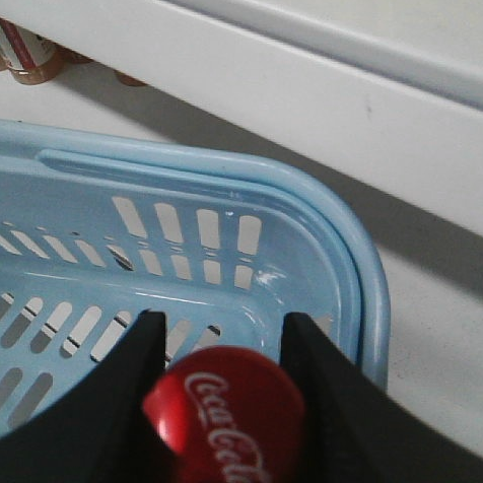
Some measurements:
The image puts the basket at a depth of 282 millimeters.
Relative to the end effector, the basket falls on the left.
